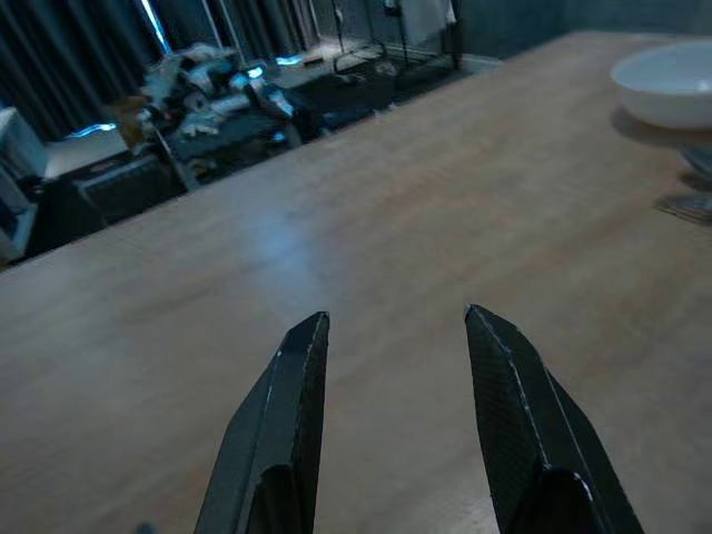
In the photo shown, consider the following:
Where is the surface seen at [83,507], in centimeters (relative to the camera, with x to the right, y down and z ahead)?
(-14.6, 12.5, 23.7)

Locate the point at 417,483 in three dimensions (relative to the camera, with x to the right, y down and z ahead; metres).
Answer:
(0.025, 0.096, 0.202)

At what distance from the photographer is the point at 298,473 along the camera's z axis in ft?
0.217

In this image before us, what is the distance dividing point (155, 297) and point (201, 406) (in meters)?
0.146

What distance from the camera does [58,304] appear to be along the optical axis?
41.3 cm

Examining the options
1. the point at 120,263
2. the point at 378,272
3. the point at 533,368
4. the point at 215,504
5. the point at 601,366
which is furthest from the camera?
the point at 120,263

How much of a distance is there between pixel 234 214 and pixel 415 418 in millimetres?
317

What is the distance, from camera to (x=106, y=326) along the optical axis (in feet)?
1.205

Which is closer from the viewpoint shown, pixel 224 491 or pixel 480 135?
pixel 224 491

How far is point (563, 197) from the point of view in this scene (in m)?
0.355

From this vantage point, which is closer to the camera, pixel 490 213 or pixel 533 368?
pixel 533 368

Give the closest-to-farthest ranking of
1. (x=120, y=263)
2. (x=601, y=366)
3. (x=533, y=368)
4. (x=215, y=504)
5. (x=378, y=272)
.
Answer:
(x=215, y=504) → (x=533, y=368) → (x=601, y=366) → (x=378, y=272) → (x=120, y=263)

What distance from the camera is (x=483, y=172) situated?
0.417 meters

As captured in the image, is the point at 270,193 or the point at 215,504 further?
the point at 270,193

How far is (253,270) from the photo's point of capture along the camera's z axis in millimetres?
378

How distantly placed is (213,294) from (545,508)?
333 mm

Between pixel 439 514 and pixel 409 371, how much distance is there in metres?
0.079

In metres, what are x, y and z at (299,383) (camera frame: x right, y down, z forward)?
(-0.011, 0.020, 0.078)

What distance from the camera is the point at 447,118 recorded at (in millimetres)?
542

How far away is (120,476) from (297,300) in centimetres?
14.9

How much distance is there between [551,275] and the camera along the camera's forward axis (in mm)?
289

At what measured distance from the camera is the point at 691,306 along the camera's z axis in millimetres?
244

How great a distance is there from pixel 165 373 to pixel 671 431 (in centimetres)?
28.7
